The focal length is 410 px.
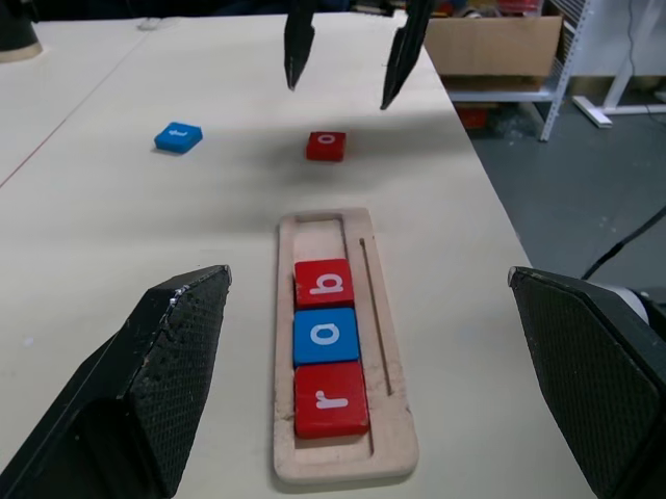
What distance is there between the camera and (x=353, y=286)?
0.231 metres

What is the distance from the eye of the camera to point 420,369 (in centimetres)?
19.8

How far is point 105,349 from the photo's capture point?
6.4 cm

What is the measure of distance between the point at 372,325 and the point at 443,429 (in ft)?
0.196

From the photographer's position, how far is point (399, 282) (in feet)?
0.787

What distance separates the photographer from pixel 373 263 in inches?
9.73

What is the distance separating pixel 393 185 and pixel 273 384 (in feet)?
0.583

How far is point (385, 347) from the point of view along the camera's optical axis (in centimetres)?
20.3

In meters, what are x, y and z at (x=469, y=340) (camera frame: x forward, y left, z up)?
(0.210, -0.070, -0.046)

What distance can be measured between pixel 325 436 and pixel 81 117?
395mm

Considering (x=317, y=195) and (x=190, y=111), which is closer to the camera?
(x=317, y=195)

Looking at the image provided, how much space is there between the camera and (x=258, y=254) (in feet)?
0.846

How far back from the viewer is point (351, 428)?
0.171 m

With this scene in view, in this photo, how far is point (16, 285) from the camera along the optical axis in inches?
9.57

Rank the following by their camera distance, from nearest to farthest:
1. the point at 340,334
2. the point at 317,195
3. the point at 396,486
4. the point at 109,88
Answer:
the point at 396,486 < the point at 340,334 < the point at 317,195 < the point at 109,88

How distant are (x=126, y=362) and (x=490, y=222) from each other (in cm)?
26.0

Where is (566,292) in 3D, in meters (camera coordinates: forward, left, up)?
(0.079, -0.046, -0.008)

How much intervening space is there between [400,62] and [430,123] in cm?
13.3

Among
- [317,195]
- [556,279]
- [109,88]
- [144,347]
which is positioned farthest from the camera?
[109,88]

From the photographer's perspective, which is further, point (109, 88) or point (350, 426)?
point (109, 88)

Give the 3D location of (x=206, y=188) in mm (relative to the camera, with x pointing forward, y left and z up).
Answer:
(310, 94, 46)

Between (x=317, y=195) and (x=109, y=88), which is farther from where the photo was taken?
(x=109, y=88)

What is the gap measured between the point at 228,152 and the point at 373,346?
0.729 feet
